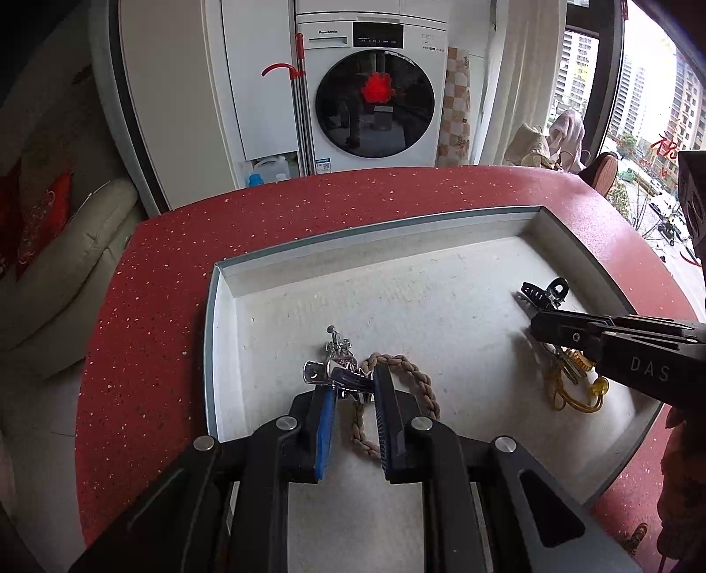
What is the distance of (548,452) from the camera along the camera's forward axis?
0.11m

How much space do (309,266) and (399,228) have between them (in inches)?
2.68

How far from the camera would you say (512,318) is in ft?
0.56

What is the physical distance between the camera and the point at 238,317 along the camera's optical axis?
0.580 feet

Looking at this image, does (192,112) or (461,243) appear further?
(192,112)

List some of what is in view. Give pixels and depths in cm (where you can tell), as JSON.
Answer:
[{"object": "braided brown bracelet", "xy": [419, 379]}, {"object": "silver hair clip", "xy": [340, 379], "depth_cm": 12.3}, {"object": "cream sofa", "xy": [58, 265]}, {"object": "window", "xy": [653, 110]}, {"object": "red speckled table", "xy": [155, 309], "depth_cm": 18.7}, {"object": "white tray", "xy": [230, 309], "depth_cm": 17.2}]

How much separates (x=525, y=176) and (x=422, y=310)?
329mm

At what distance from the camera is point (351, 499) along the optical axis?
0.11 m

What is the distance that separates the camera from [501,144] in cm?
92.9

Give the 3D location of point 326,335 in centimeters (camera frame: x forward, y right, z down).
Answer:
(16.7, -1.8, 2.1)

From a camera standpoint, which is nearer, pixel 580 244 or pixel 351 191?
pixel 580 244

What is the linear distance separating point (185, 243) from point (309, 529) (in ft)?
0.89

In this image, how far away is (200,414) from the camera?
13.7 centimetres

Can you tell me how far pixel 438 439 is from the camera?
7.1cm

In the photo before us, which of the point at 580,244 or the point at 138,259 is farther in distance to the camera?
the point at 138,259

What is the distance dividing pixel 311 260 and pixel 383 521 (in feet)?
0.54

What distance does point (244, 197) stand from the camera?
0.933ft

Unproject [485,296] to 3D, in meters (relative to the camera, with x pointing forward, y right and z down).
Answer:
(0.183, 0.094, -0.003)
